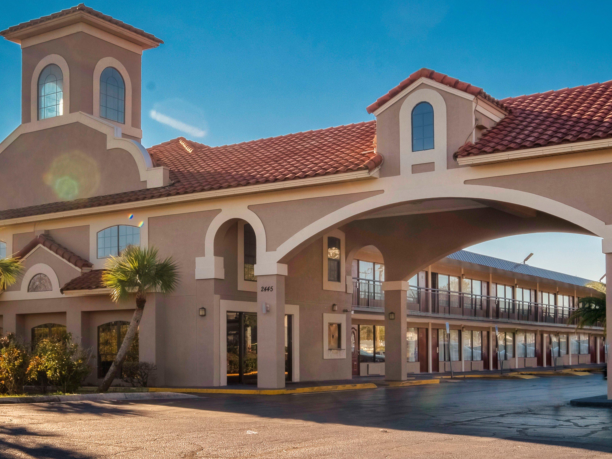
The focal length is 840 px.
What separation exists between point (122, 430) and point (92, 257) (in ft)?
49.4

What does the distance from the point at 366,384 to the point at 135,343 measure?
290 inches

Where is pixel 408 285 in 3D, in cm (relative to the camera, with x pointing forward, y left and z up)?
(3657, -443, -244)

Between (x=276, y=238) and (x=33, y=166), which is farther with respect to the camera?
(x=33, y=166)

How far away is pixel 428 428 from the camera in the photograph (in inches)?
556

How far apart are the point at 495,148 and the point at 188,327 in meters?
10.6

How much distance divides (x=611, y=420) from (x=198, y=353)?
12.9 meters

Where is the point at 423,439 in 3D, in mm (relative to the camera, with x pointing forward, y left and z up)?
(12443, -1729, -3094)

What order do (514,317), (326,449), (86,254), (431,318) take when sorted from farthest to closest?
(514,317) > (431,318) > (86,254) > (326,449)

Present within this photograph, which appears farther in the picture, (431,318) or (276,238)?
(431,318)

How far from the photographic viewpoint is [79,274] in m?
26.7

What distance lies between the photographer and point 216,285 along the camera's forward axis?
2497 cm

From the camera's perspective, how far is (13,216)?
28.8m

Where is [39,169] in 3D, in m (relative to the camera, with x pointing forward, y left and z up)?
(29.70, 9.42, 2.14)

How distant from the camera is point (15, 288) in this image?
2819 cm

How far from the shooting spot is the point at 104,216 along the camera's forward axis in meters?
27.3

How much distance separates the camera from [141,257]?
22848 millimetres

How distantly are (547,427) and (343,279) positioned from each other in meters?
17.3

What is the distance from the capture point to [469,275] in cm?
4904

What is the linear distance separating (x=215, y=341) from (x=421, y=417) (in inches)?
389

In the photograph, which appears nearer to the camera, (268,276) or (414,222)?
(268,276)

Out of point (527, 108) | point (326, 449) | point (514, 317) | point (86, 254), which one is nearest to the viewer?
point (326, 449)

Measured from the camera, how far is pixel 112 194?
1079 inches
